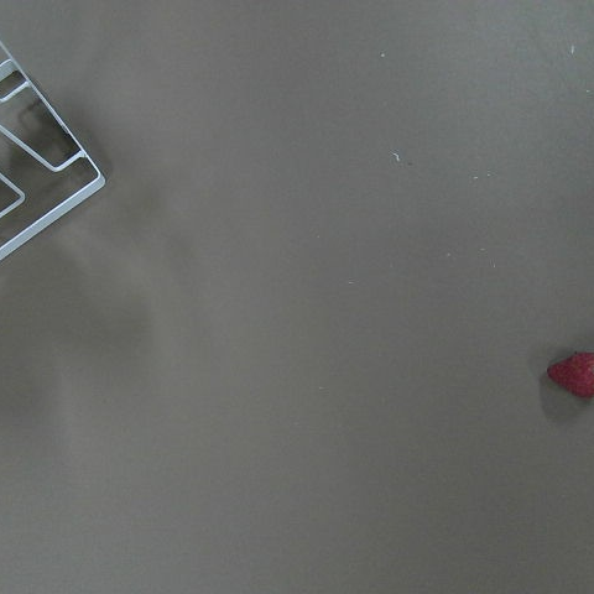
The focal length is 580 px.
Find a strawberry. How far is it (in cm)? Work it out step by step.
Pixel: (583, 374)
Edges: (579, 353), (579, 396)
Size in the image = 396 - 353 = 43 px
Real size ≈ 2.8 cm
Distance = focal length × real size / size in the image = 580 × 2.8 / 43 = 37.8 cm
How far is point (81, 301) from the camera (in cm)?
43.4
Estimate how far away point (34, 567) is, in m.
0.40
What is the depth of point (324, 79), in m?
0.46
